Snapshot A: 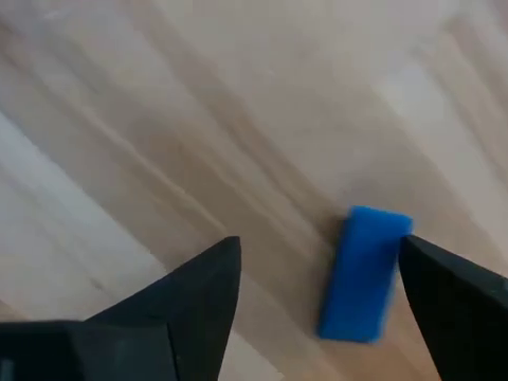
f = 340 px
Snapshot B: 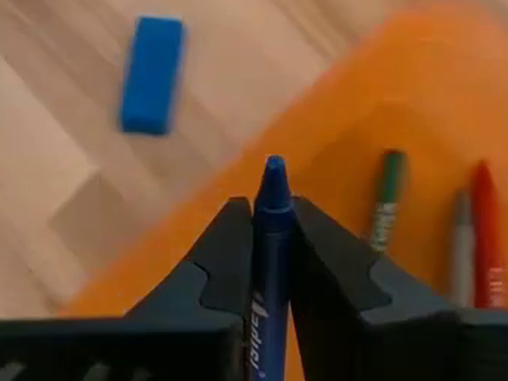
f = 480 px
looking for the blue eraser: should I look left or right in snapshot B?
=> left
